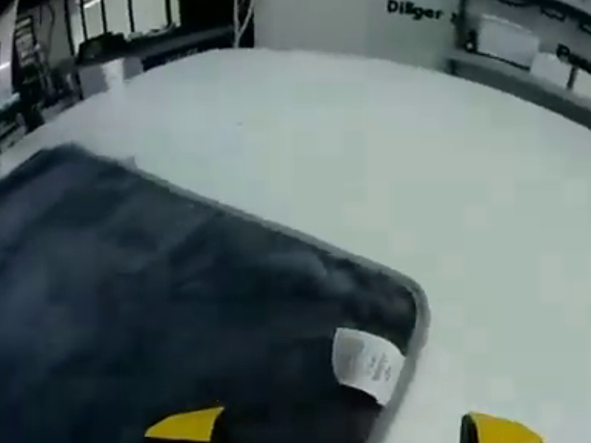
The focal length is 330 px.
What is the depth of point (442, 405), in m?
0.16
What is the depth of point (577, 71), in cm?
130.4
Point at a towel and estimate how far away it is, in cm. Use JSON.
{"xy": [133, 329], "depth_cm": 17.8}
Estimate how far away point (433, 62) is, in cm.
204.3
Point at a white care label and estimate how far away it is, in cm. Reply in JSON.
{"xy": [368, 360], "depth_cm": 15.9}
